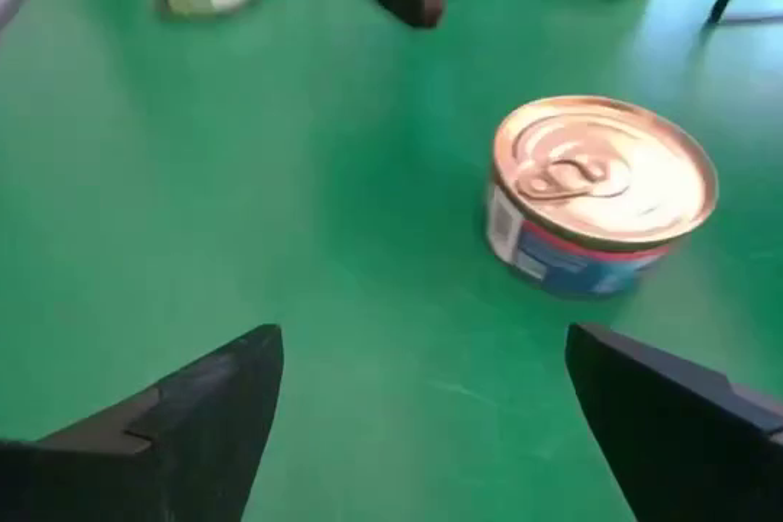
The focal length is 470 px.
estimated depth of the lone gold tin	182 millimeters
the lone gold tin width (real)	84 millimeters
